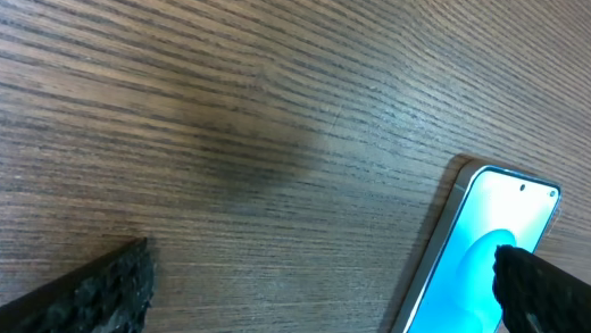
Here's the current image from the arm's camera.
To line up with the phone @ (504, 201), the gripper must shift right.
Moving straight along its axis, the tool tip reaches the level of the phone @ (504, 201) after 5.7 cm.
